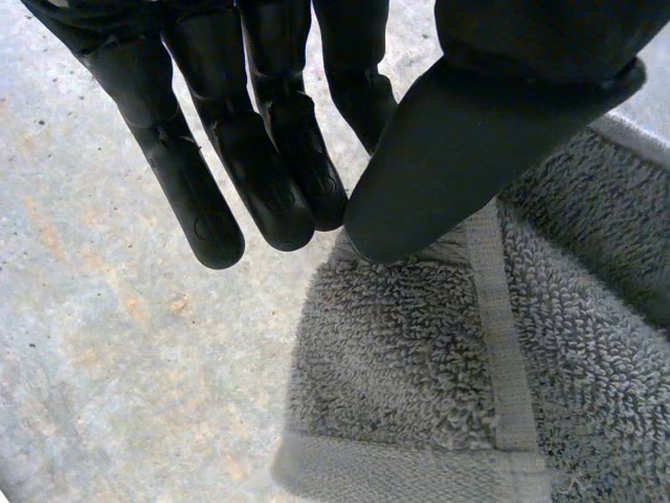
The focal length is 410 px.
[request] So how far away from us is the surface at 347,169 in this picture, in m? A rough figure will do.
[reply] 0.71
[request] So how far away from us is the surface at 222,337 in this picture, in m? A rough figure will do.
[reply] 0.64
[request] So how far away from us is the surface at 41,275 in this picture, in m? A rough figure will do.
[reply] 0.59
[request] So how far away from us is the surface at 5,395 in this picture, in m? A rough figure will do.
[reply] 0.57
